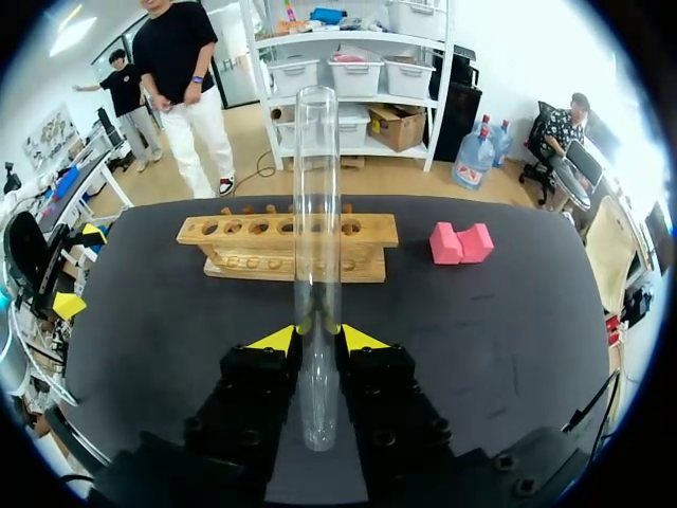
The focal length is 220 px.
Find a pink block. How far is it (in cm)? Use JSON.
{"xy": [447, 251], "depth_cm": 25.1}
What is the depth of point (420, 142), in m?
1.468
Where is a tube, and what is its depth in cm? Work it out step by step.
Pixel: (315, 158)
Edges: (295, 269), (339, 269)
Size in the image = 339 − 295 = 44 px
Real size ≈ 2.0 cm
Depth = focal length × real size ÷ size in the image = 220 × 2.0 ÷ 44 = 10.0 cm
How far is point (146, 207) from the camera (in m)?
0.386
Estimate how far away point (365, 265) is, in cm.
26.6
